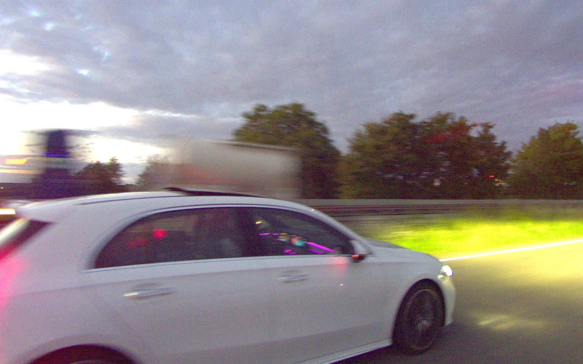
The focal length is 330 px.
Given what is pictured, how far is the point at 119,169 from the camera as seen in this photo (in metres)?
12.5

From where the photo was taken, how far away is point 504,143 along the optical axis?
37237 mm

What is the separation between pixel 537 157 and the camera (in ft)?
139

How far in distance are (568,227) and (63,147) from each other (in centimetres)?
1863

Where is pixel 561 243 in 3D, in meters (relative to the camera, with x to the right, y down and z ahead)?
(7.83, 1.72, 9.76)

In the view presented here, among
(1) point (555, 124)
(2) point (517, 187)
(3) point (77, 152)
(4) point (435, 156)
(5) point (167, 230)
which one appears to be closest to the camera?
(5) point (167, 230)

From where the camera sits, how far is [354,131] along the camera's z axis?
2879cm

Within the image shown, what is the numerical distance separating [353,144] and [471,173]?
15139 mm

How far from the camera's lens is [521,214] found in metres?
12.4

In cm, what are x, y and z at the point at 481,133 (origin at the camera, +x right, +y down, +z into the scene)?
(2157, -529, 3834)

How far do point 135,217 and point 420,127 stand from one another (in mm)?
31484

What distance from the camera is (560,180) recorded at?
44.5m

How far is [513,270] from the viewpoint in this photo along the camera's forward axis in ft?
21.1

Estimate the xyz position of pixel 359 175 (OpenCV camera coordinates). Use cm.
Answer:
(555, -49, 2740)

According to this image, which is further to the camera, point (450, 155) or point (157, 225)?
point (450, 155)

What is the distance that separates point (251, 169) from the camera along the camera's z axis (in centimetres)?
1540

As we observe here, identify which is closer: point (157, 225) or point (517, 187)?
point (157, 225)

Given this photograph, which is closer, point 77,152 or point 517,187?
point 77,152

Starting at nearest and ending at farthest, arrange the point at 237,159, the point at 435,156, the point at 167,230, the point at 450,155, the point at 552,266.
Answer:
the point at 167,230 → the point at 552,266 → the point at 237,159 → the point at 435,156 → the point at 450,155

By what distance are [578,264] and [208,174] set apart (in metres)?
12.5

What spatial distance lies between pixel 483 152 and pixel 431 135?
10550mm

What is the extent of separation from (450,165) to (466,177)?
5206 millimetres

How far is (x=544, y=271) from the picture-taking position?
6.31m
